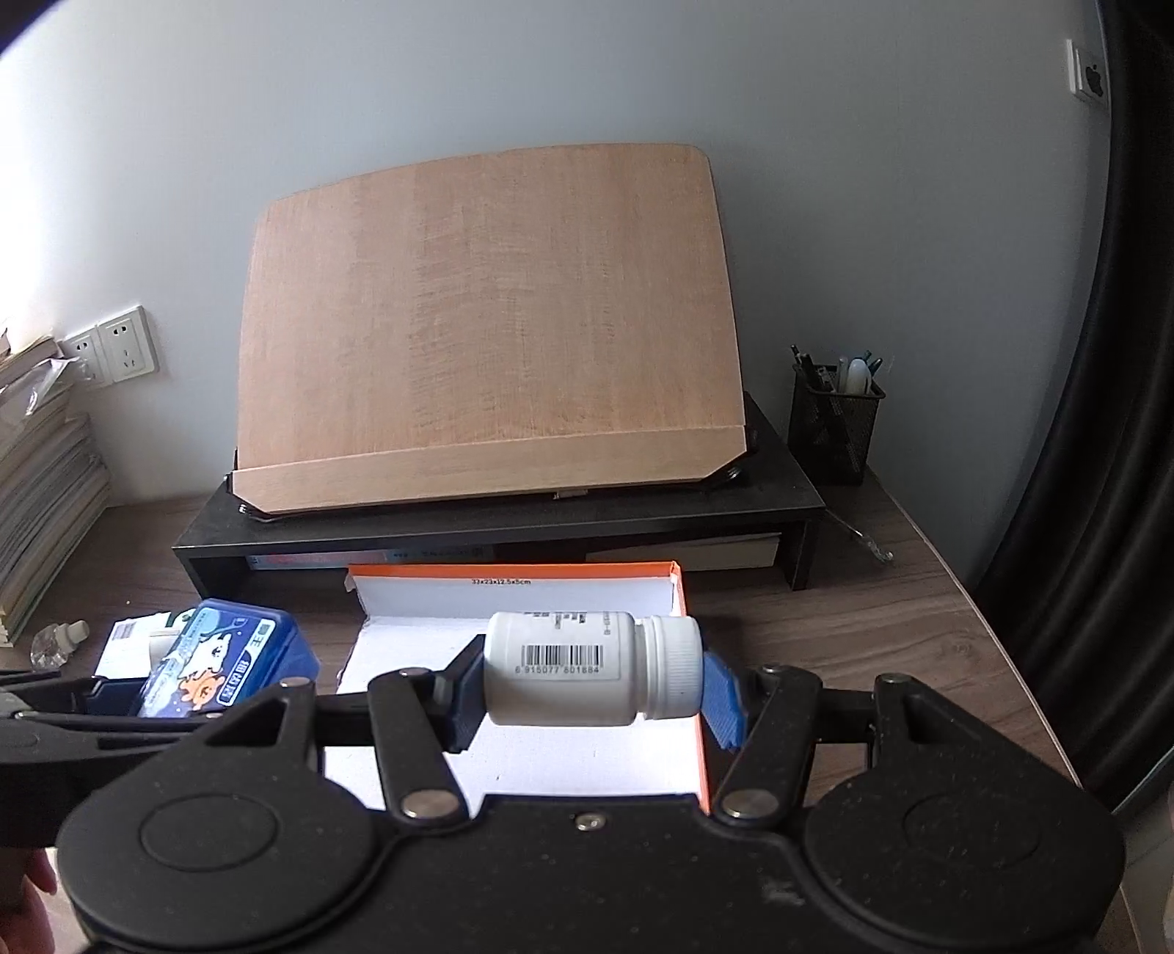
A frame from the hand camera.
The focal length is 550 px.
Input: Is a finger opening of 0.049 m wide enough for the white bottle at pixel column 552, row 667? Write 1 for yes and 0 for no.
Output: 1
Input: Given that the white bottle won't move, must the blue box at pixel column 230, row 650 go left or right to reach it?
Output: right
